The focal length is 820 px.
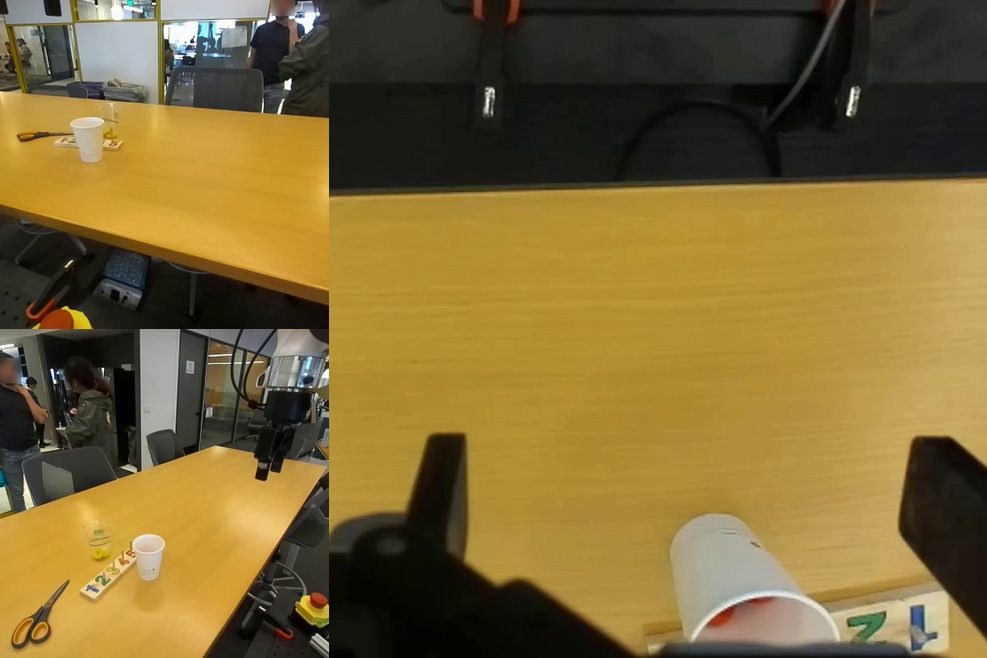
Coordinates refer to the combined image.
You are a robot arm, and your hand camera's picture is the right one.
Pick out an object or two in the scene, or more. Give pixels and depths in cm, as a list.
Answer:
- white cup [725,565]: 50.0 cm

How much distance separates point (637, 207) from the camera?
0.486m

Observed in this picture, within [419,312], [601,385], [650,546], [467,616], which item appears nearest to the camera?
[467,616]

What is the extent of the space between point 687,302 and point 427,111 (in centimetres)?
102.0

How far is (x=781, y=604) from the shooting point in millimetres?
535

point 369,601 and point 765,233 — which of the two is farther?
point 765,233

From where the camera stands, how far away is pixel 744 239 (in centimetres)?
50.5

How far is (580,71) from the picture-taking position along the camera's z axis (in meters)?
0.547

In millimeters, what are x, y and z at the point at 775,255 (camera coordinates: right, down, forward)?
(69, -44, 511)

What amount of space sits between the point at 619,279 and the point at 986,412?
26.3cm

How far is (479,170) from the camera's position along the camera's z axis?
1418mm

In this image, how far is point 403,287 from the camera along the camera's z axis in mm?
474

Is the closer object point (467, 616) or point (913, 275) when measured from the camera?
point (467, 616)

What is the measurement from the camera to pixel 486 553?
1.777 ft

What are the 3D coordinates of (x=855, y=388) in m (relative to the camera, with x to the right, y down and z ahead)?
(0.125, 0.039, 0.552)

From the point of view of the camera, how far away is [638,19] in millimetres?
542

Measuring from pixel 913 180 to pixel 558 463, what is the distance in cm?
27.7

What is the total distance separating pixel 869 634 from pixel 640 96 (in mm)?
1050
